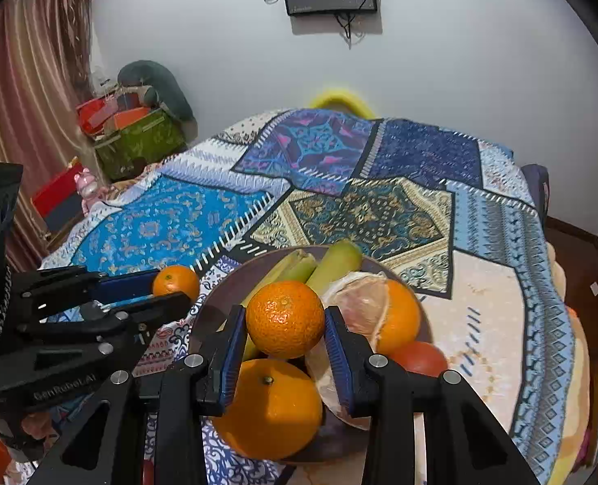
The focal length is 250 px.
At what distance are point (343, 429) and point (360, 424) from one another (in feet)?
0.04

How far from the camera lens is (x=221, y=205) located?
353 mm

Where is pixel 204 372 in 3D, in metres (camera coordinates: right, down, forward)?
(-0.030, 0.043, 0.070)

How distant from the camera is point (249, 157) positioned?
16.59 inches

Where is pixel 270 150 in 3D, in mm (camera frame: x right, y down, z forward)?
(-49, -161, 418)

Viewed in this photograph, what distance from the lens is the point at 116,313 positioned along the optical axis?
0.342 ft

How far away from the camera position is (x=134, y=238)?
0.29 m

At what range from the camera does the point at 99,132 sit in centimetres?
104.8

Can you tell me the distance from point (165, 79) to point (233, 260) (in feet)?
4.69

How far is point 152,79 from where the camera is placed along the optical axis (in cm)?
104.2

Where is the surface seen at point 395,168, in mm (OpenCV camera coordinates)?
(151, -116, 364)

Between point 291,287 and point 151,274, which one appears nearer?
point 291,287

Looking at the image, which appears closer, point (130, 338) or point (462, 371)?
point (130, 338)

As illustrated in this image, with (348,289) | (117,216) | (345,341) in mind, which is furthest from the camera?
(117,216)

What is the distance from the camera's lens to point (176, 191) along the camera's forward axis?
15.16 inches

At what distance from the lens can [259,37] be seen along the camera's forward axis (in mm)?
929

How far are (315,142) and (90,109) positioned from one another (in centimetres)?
161.1

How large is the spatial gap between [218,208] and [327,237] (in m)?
0.17

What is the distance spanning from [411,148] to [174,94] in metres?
1.38

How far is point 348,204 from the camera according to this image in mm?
333

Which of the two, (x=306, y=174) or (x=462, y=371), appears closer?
(x=462, y=371)

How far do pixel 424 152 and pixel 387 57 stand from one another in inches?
33.91

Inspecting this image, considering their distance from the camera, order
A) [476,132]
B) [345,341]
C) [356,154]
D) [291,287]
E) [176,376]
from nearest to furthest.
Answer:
1. [176,376]
2. [345,341]
3. [291,287]
4. [356,154]
5. [476,132]
